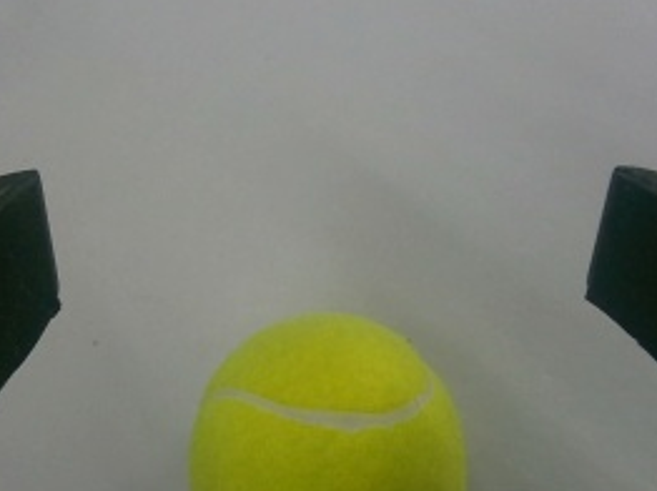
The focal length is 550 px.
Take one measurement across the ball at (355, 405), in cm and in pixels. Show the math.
Real size ≈ 5.6 cm
Edges: (201, 405), (452, 405)
Apparent size = 452 − 201 = 251 px
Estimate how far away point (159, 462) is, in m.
0.172
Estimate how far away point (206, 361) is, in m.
0.184
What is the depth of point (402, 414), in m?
0.110
